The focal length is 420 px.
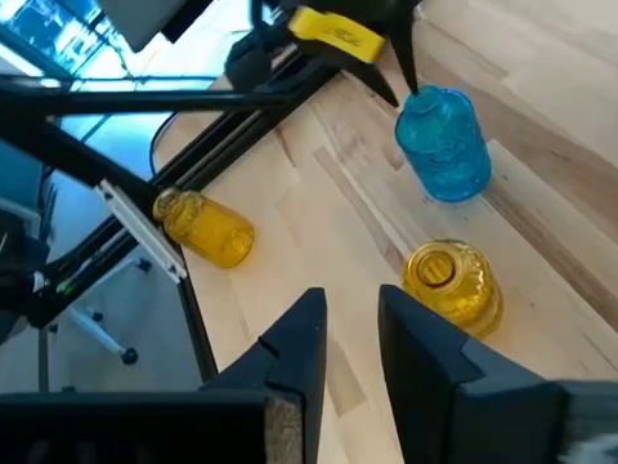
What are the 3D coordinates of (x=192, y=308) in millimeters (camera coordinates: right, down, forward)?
(-139, 91, 498)

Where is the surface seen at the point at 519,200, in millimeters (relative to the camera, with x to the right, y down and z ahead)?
(179, -27, 353)

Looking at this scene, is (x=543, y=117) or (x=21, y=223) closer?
(x=543, y=117)

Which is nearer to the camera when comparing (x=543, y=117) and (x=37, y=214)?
(x=543, y=117)

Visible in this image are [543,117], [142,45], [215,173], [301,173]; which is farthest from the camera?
[142,45]

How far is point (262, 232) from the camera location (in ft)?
1.609

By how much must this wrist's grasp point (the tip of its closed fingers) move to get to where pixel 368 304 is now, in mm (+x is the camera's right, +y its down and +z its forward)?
(44, 49, 276)

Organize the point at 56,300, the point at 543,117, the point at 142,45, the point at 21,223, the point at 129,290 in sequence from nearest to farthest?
the point at 543,117 → the point at 56,300 → the point at 142,45 → the point at 21,223 → the point at 129,290

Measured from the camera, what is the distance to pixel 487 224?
35.9cm

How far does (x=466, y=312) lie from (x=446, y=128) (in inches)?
5.43

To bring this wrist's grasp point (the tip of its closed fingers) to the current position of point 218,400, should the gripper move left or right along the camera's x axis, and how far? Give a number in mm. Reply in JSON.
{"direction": "left", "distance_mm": 19}

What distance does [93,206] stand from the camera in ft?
7.856

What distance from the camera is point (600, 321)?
29.0cm

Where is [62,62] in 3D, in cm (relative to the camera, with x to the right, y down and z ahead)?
(-193.7, -133.0, 325.5)

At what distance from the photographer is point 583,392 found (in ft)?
0.118

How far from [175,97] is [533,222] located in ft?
1.285

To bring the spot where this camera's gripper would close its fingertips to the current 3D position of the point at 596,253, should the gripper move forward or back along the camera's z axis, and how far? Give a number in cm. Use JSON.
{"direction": "forward", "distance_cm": 19.9}

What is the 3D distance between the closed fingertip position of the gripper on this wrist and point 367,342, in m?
0.277

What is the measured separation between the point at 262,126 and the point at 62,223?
7.967 ft

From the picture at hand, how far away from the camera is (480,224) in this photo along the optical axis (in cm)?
36.1

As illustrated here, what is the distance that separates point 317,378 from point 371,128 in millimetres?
421

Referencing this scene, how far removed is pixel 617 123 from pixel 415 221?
0.591ft

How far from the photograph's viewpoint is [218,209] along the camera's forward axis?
1.484ft

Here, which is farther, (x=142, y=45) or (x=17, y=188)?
(x=17, y=188)

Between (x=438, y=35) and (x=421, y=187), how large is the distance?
0.643ft

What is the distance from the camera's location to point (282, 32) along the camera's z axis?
270 millimetres

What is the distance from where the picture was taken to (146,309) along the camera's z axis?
1.845m
